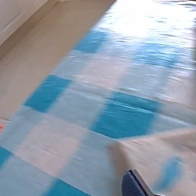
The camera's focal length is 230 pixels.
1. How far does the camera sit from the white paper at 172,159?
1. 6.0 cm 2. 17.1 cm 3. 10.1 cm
2
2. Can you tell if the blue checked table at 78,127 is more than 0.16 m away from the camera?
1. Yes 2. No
1
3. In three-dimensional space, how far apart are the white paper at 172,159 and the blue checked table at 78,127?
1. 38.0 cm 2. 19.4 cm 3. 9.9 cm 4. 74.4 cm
3
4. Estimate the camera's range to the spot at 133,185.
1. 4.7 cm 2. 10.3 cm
2
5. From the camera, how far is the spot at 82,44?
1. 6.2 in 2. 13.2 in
2
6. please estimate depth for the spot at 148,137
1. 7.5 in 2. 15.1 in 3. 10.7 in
1
